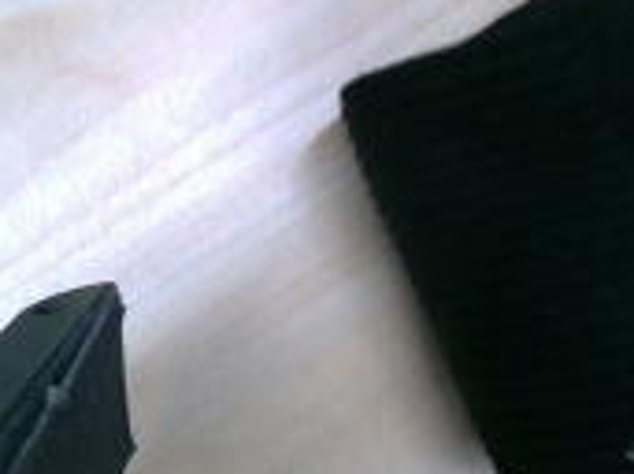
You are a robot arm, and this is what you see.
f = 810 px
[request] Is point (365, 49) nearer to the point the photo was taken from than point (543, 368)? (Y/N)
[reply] N.
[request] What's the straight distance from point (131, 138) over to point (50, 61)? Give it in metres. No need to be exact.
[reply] 0.02 metres.
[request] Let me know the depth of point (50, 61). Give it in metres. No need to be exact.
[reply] 0.14 metres.
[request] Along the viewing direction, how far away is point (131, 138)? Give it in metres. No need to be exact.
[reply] 0.14 metres.
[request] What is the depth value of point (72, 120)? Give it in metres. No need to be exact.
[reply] 0.14 metres.
